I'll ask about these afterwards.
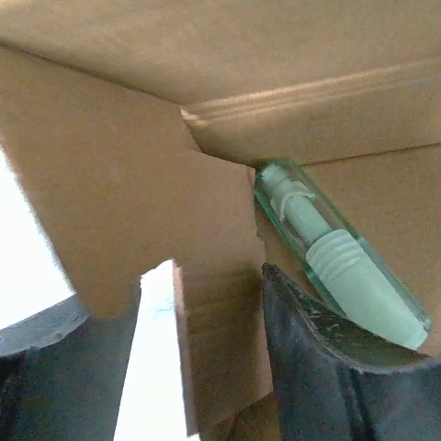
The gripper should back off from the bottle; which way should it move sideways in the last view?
left
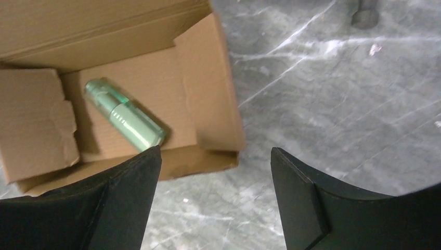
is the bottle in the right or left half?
left
